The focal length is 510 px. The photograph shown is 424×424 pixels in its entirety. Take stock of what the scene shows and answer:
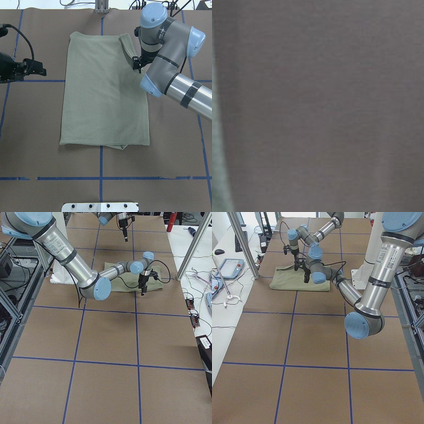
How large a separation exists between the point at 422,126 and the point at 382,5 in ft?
0.138

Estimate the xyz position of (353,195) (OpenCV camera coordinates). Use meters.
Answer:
(0.011, 0.029, 0.167)

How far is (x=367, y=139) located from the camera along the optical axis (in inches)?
6.56

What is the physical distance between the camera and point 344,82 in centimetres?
16.4

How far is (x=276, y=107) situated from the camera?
160 millimetres

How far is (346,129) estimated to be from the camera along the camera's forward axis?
16.5 cm

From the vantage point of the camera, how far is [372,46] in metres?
0.165

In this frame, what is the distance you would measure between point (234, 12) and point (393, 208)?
0.082 metres

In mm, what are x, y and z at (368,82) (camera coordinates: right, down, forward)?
(16, -8, 166)

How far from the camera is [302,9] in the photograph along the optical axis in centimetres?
16.0

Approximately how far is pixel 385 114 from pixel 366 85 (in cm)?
1.2

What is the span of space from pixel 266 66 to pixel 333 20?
0.086 feet

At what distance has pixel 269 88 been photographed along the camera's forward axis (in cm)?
16.0

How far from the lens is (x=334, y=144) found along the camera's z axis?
0.165 m

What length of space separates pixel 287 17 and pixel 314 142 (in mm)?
41

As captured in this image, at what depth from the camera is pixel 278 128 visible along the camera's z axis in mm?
161

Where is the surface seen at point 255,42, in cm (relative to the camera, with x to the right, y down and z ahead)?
(-2.0, -2.0, 15.8)

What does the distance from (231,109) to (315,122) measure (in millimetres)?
27
